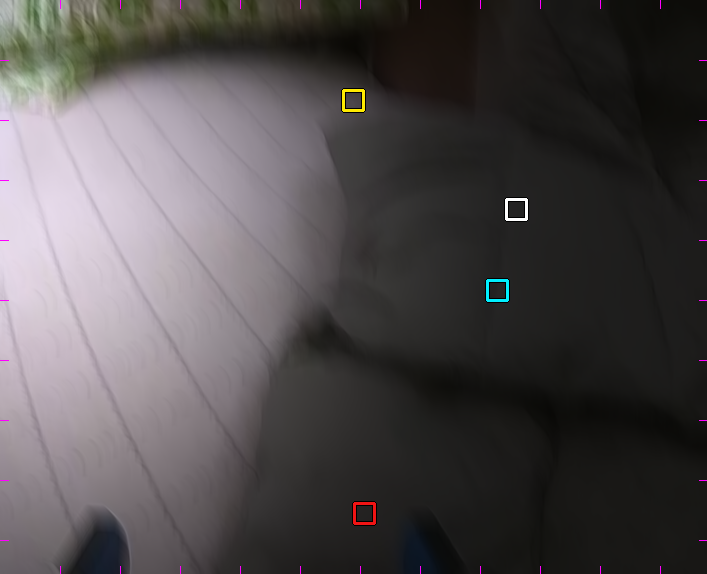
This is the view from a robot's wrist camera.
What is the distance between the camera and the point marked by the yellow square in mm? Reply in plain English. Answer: Maybe 457 mm.
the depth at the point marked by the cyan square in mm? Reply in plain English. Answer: It's about 174 mm away.
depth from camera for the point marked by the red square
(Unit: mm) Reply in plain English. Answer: Somewhere near 141 mm.
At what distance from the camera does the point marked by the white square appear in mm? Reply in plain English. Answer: About 212 mm from the camera.
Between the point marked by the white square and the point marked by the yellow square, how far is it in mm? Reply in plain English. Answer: Roughly 286 mm in a straight line.
